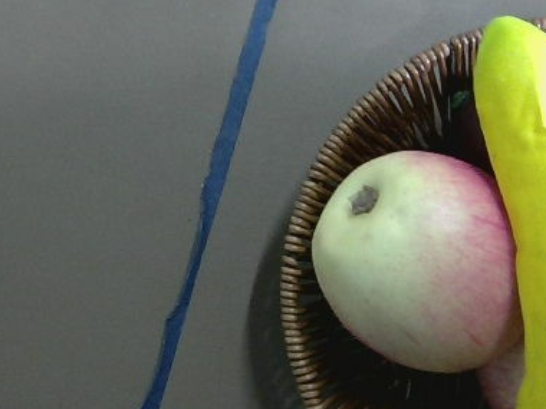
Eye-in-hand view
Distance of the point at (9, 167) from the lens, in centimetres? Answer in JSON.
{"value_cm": 31.8}
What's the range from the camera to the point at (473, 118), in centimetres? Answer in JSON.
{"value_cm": 28.4}
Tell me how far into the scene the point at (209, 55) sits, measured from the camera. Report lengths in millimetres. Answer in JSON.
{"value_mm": 326}
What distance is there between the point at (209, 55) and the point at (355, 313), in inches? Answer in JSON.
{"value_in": 5.9}
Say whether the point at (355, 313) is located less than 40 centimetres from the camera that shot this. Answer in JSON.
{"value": true}
